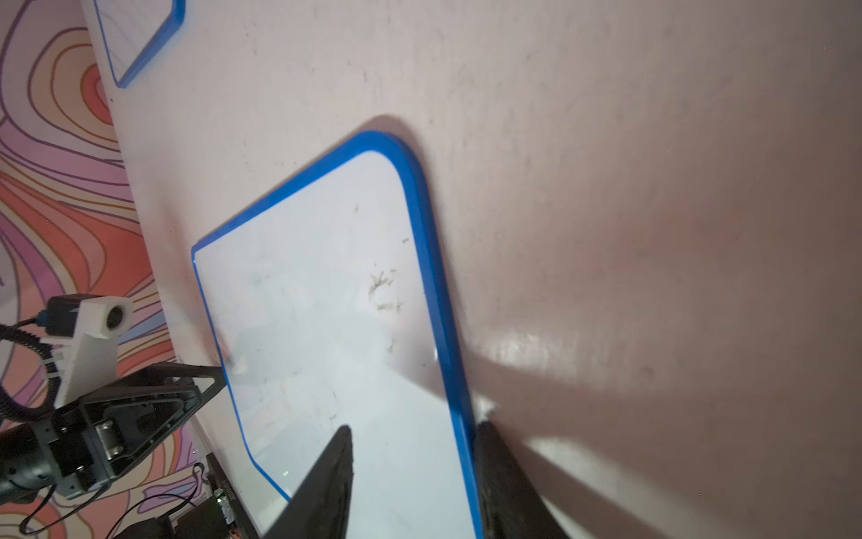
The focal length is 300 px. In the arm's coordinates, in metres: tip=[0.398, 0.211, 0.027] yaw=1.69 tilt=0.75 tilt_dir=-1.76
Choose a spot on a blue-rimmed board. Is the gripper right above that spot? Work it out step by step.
Blue-rimmed board: at (321, 279)
Spot straight below the gripper: (449, 413)
Error right in the image ≈ -0.073 m
Error up in the image ≈ 0.032 m
Image right, in the arm's axes = (cos(yaw), sin(yaw)) = (cos(1.69), sin(1.69)) = (-0.119, 0.993)
Image up, in the arm's axes = (-sin(yaw), cos(yaw)) = (-0.993, -0.119)
Move = error right * image right + error up * image up = -0.073 * (-0.119, 0.993) + 0.032 * (-0.993, -0.119) = (-0.023, -0.076) m
Goal = tip + move = (0.398, 0.211) + (-0.023, -0.076) = (0.375, 0.135) m
Distance to move = sqrt((-0.023)^2 + (-0.076)^2) = 0.079 m
Lined up (within 0.02 m)? 0.079 >= 0.02, so no
